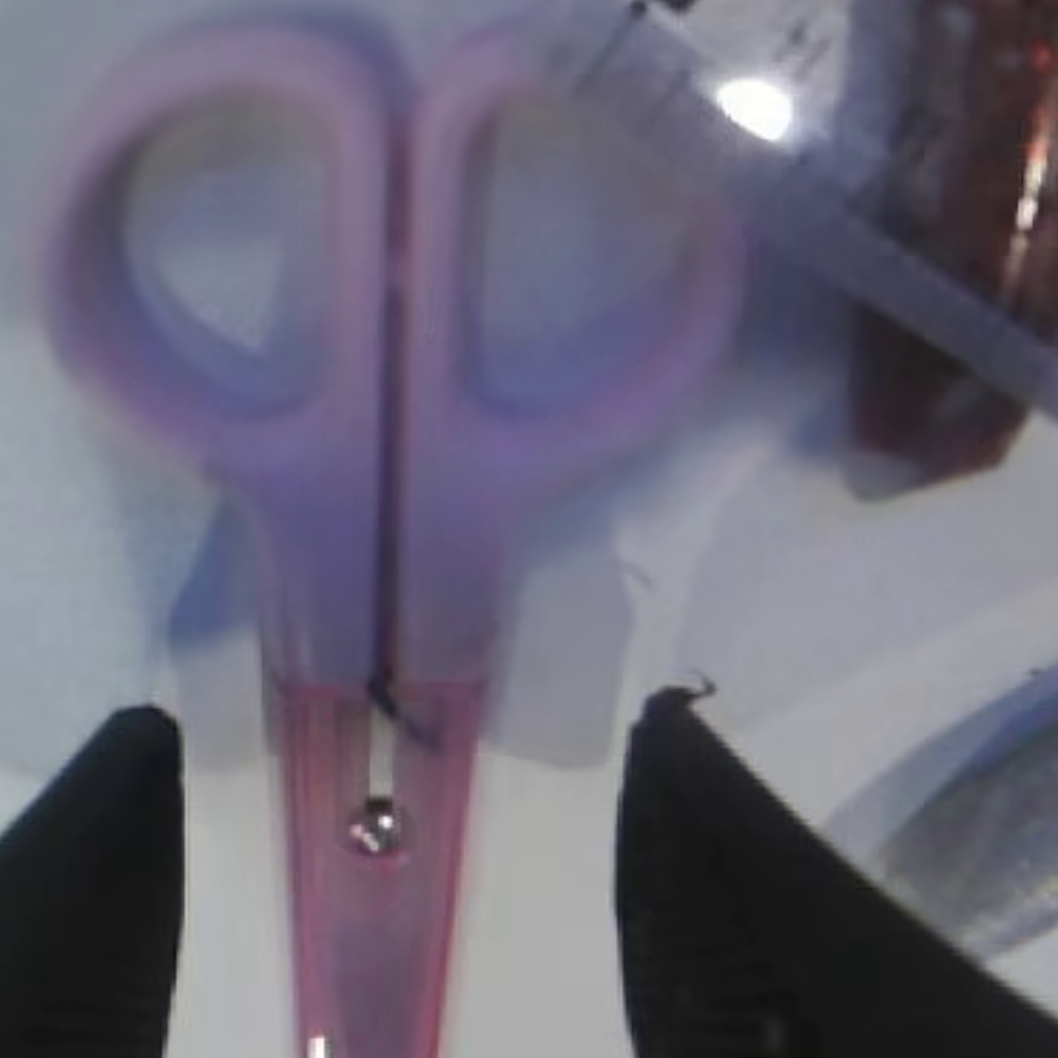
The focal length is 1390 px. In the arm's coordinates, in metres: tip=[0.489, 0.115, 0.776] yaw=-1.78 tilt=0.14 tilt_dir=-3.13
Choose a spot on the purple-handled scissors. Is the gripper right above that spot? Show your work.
Purple-handled scissors: pixel (385, 516)
Spot straight below the gripper: (404, 757)
Offset right in the picture ≈ -0.002 m
Offset up in the picture ≈ 0.025 m
Picture right, in the arm's axes = (cos(yaw), sin(yaw)) = (cos(-1.78), sin(-1.78)) = (-0.208, -0.978)
Picture up, in the arm's axes = (-sin(yaw), cos(yaw)) = (0.978, -0.208)
Move = offset right * picture right + offset up * picture up = -0.002 * (-0.208, -0.978) + 0.025 * (0.978, -0.208) = (0.025, -0.003) m
Goal = tip + move = (0.489, 0.115) + (0.025, -0.003) = (0.514, 0.112) m
Distance to move = sqrt(0.025^2 + (-0.003)^2) = 0.025 m
Lined up (within 0.02 m)? 0.025 >= 0.02, so no
